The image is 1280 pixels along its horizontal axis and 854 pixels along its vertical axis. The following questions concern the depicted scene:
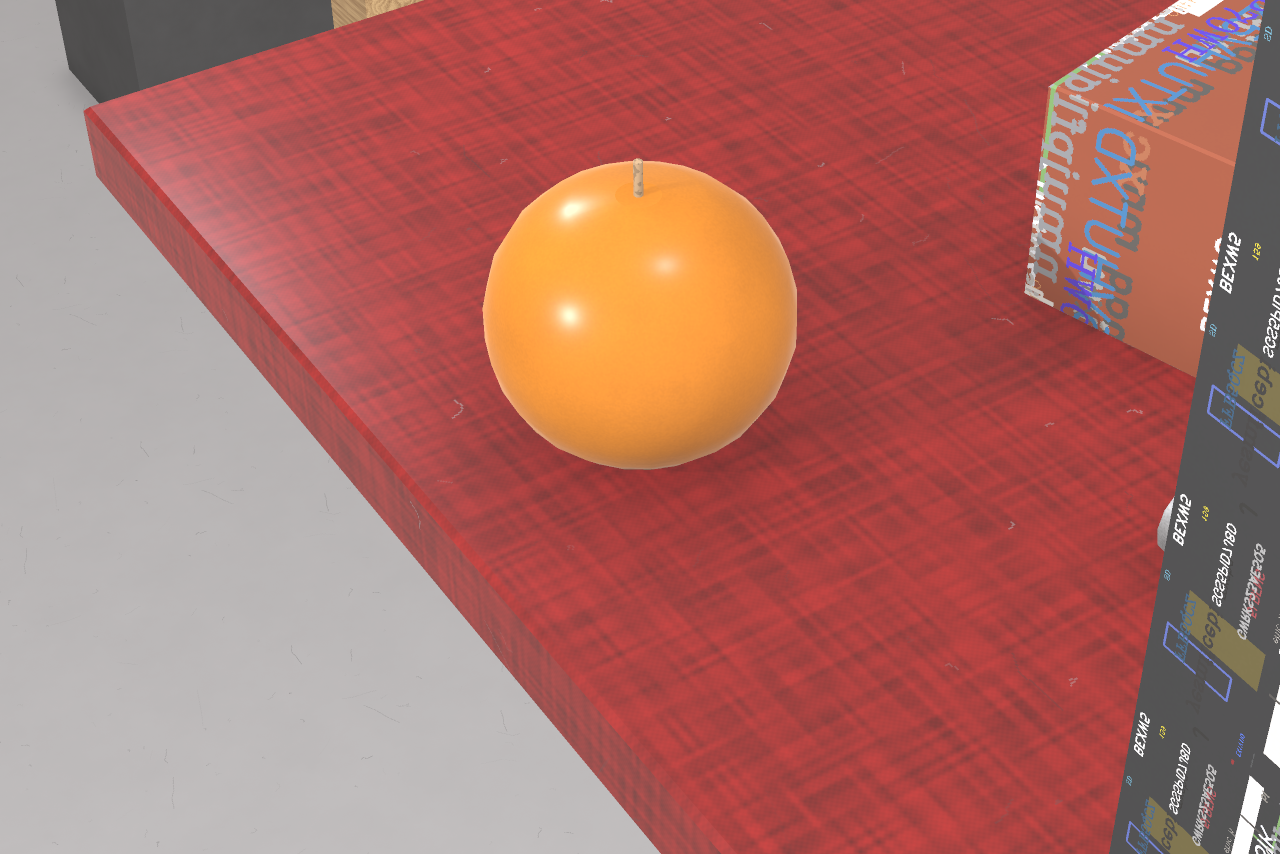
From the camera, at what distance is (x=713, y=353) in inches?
22.42

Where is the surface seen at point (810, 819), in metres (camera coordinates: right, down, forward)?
(0.039, 0.090, 0.522)

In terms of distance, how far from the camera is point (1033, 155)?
2.399 ft

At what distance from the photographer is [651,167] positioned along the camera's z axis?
0.594m

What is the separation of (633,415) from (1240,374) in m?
0.230

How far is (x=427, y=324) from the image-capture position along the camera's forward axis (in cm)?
66.7

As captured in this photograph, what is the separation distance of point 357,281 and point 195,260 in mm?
62

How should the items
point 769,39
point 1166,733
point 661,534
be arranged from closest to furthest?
point 1166,733
point 661,534
point 769,39

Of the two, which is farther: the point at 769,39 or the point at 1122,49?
the point at 769,39

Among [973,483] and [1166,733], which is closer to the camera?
[1166,733]

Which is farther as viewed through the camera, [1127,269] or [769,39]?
[769,39]

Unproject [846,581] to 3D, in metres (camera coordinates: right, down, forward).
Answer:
(0.053, 0.040, 0.581)

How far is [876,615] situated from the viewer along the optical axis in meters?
0.572

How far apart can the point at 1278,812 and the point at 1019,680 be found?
0.511ft

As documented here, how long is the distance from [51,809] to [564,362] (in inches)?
50.75

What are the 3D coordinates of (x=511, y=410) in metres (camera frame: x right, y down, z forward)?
(-0.036, -0.005, 0.636)

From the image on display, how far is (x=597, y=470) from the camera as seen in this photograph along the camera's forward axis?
0.616 m

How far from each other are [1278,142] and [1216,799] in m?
0.134

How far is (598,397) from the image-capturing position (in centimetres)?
57.2

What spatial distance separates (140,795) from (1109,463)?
4.196 ft

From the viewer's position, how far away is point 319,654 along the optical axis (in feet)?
6.128

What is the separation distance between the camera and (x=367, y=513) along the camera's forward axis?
1.999m

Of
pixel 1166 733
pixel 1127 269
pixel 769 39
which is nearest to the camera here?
pixel 1166 733
